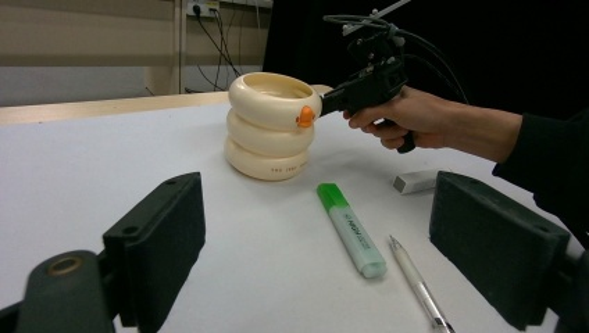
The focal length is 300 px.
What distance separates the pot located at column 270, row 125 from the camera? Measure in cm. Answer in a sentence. Looking through the camera, the pot located at column 270, row 125 is about 30.2 cm away.
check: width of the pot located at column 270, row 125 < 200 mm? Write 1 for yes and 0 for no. 1
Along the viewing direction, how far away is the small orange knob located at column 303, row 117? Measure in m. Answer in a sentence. The distance between the lens and the small orange knob located at column 303, row 117 is 0.303 m.
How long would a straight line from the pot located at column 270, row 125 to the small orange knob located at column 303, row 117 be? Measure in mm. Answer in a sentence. The distance separating the pot located at column 270, row 125 and the small orange knob located at column 303, row 117 is roughly 34 mm.
